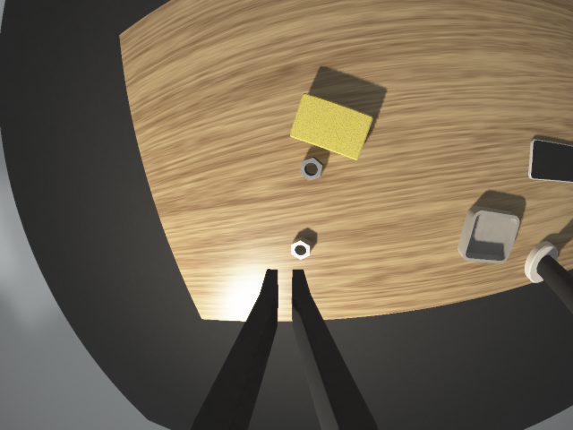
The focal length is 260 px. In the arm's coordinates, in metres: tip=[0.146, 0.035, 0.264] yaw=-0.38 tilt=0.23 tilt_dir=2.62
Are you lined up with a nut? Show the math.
Nut: pixel (308, 175)
Spot straight below the gripper: (327, 176)
Error right in the image ≈ -0.027 m
Error up in the image ≈ 0.004 m
Image right, in the arm's axes = (cos(yaw), sin(yaw)) = (cos(-0.38), sin(-0.38)) = (0.929, -0.371)
Image up, in the arm's axes = (-sin(yaw), cos(yaw)) = (0.371, 0.929)
Move = error right × image right + error up × image up = -0.027 × (0.929, -0.371) + 0.004 × (0.371, 0.929) = (-0.024, 0.014) m
Target = tip + move = (0.146, 0.035) + (-0.024, 0.014) = (0.122, 0.049) m
Distance to move = √((-0.024)² + 0.014²) = 0.028 m
Lined up (within 0.02 m)? 0.028 ≥ 0.02, so no
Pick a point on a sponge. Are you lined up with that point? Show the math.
Sponge: pixel (331, 125)
Spot straight below the gripper: (327, 176)
Error right in the image ≈ 0.006 m
Error up in the image ≈ 0.081 m
Image right, in the arm's axes = (cos(yaw), sin(yaw)) = (cos(-0.38), sin(-0.38)) = (0.929, -0.371)
Image up, in the arm's axes = (-sin(yaw), cos(yaw)) = (0.371, 0.929)
Move = error right × image right + error up × image up = 0.006 × (0.929, -0.371) + 0.081 × (0.371, 0.929) = (0.036, 0.073) m
Target = tip + move = (0.146, 0.035) + (0.036, 0.073) = (0.182, 0.108) m
Distance to move = √(0.036² + 0.073²) = 0.081 m
Lined up (within 0.02 m)? 0.081 ≥ 0.02, so no
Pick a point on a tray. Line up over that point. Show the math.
Tray: pixel (488, 235)
Spot straight below the gripper: (327, 176)
Error right in the image ≈ 0.308 m
Error up in the image ≈ -0.076 m
Image right, in the arm's axes = (cos(yaw), sin(yaw)) = (cos(-0.38), sin(-0.38)) = (0.929, -0.371)
Image up, in the arm's axes = (-sin(yaw), cos(yaw)) = (0.371, 0.929)
Move = error right × image right + error up × image up = 0.308 × (0.929, -0.371) + (-0.076) × (0.371, 0.929) = (0.258, -0.185) m
Target = tip + move = (0.146, 0.035) + (0.258, -0.185) = (0.404, -0.150) m
Distance to move = √(0.258² + (-0.185)²) = 0.317 m
Lined up already (within 0.02 m)? 0.317 ≥ 0.02, so no
